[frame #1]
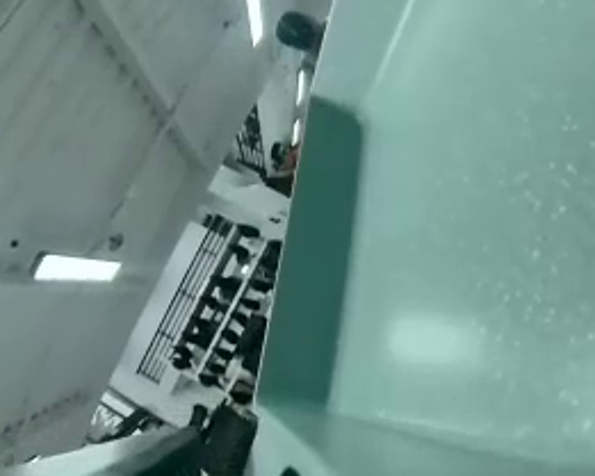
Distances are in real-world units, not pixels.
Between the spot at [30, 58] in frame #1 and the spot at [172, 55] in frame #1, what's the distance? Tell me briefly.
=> Estimated: 4.7 ft.
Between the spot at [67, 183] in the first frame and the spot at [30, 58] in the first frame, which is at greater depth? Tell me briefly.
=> Probably the spot at [67, 183] in the first frame.
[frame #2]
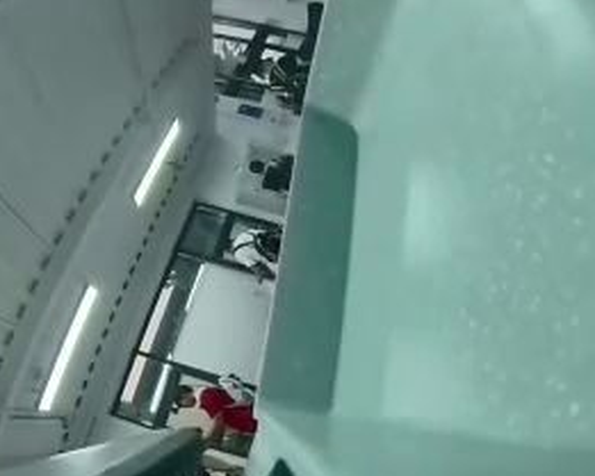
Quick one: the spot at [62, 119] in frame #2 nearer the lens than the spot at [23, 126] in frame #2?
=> Nope.
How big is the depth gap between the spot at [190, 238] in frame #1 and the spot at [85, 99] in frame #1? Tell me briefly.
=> Looks like 10.7 ft.
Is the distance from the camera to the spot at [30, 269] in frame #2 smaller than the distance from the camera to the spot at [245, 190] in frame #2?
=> Yep.
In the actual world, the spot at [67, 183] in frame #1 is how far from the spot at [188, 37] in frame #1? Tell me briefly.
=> It's about 5.6 ft.
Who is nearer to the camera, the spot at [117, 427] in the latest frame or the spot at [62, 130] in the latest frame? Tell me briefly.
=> The spot at [62, 130] in the latest frame is closer.
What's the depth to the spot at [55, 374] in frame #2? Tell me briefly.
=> About 7.5 ft.
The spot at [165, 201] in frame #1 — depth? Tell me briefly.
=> I'd say 13.5 ft.
